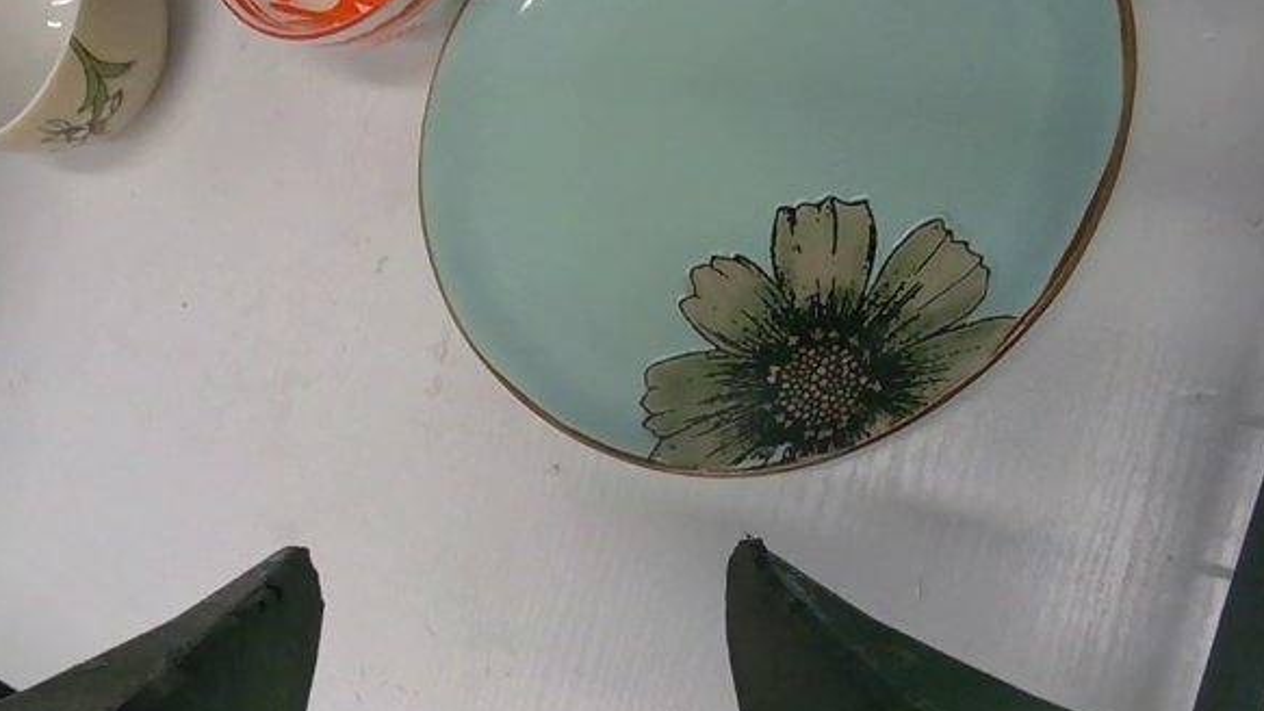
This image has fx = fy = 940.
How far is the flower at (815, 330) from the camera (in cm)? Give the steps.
Physical size ≈ 9.9 cm
Edges: (645, 424), (968, 246)
Apparent size = √((968 − 645)² + (424 − 246)²) = 369 px
Distance from the camera = focal length × physical size / apparent size = 940 × 9.9 / 369 = 25.2 cm
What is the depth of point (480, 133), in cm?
30.8
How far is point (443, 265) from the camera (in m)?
0.305
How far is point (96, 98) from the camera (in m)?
0.359
